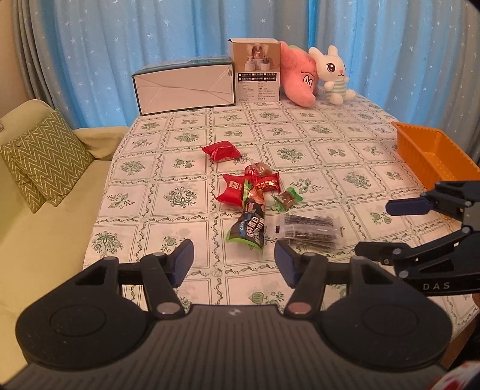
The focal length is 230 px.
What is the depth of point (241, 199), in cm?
31.0
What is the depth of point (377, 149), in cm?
43.6
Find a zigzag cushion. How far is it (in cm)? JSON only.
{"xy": [45, 150], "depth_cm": 76.2}
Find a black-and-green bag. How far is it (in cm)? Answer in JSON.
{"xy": [248, 223], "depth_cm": 27.3}
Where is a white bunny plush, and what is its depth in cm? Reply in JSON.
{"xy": [333, 75], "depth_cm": 55.9}
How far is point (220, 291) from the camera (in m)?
0.231
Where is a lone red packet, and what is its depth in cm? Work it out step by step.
Pixel: (221, 151)
Edge pixels: (206, 154), (236, 148)
Size in the image = √((236 − 206)² + (154 − 148)²) = 31 px
Actual size ≈ 5.6 cm
Depth = focal length × actual size / size in the image = 230 × 5.6 / 31 = 41.5 cm
